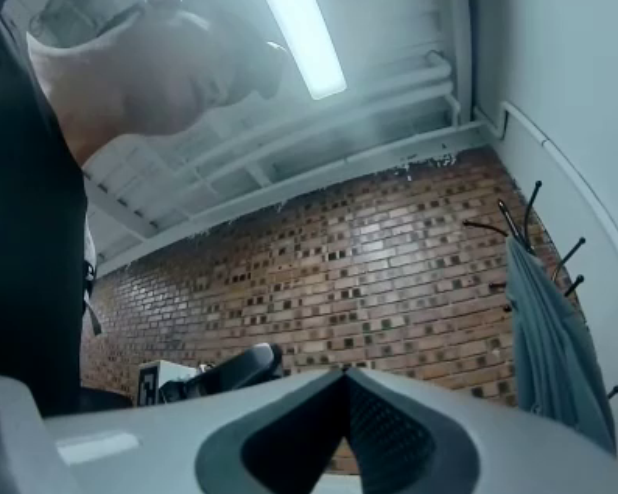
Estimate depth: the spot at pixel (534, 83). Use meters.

0.61 m.

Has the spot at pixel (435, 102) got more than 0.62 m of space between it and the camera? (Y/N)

Y.

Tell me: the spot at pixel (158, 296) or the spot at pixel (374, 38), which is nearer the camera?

The spot at pixel (374, 38).

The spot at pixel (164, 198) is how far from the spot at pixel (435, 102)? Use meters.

2.73 m.

